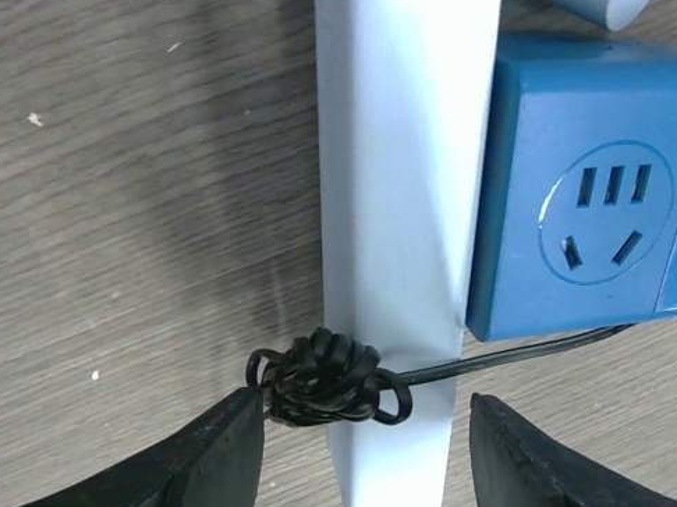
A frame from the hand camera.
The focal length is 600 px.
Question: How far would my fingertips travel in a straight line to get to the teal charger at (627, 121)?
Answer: Approximately 84 millimeters.

